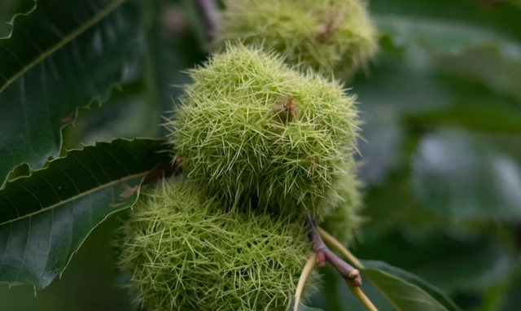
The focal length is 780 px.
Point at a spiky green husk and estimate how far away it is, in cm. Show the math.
Pixel: (257, 131)
Opposite edges: (182, 100), (352, 162)
Apparent span = sqrt((352 - 182)^2 + (162 - 100)^2) = 181 px
Physical span ≈ 5.8 cm
Distance = focal length * physical span / apparent span = 780 * 5.8 / 181 = 25.0 cm
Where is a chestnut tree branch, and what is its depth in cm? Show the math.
Pixel: (332, 258)
Opposite edges: (308, 218), (358, 286)
Apparent span = sqrt((358 - 308)^2 + (286 - 218)^2) = 84 px
Physical span ≈ 2.8 cm
Distance = focal length * physical span / apparent span = 780 * 2.8 / 84 = 26.0 cm
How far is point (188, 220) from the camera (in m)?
0.253
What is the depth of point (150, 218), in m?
0.256
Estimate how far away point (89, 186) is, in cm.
26.4
